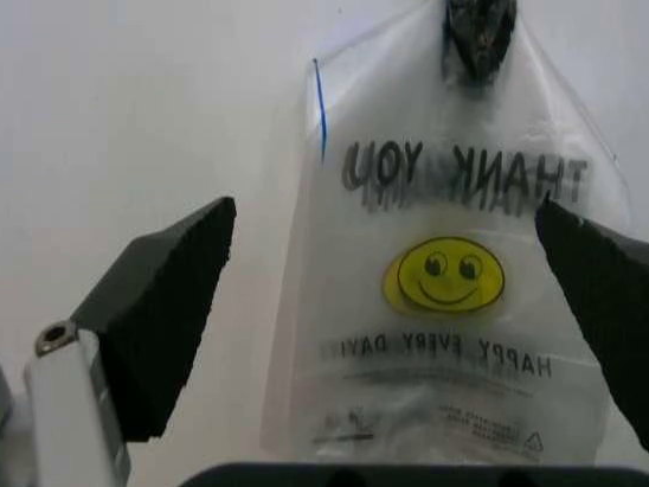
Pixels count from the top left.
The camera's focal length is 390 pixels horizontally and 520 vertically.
From the image, estimate how long the yellow smiley really is. (Unit: mm)
119

